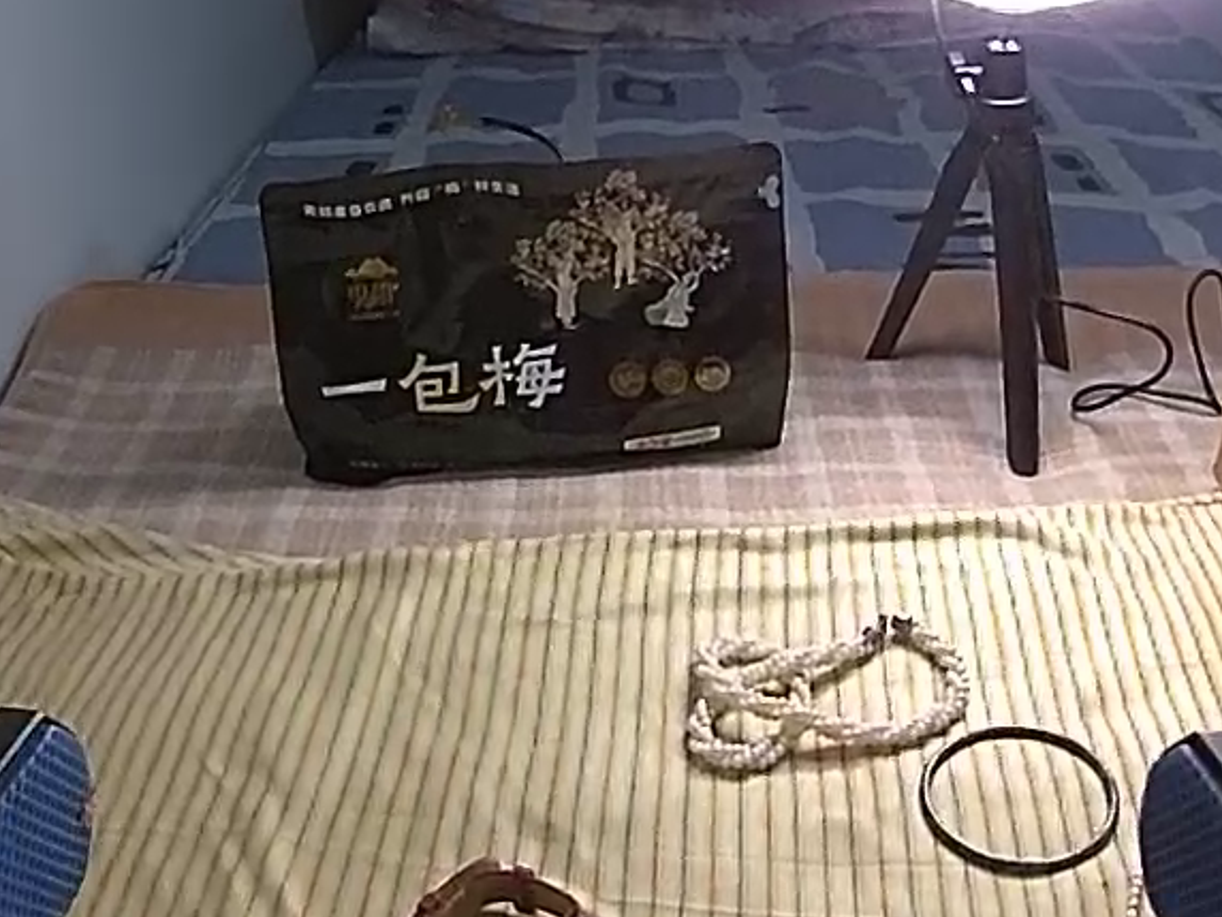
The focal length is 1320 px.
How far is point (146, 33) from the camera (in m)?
0.91
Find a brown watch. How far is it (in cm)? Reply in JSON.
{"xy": [486, 888], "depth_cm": 38.8}
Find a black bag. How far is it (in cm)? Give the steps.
Location: (473, 311)
Opposite edges: (276, 332), (785, 294)
Apparent size = √((785 − 276)² + (332 − 294)²) = 510 px
Real size ≈ 23.6 cm
Depth = focal length × real size ÷ apparent size = 1320 × 23.6 ÷ 510 = 61.1 cm
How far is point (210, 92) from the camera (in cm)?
105.7
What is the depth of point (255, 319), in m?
0.77
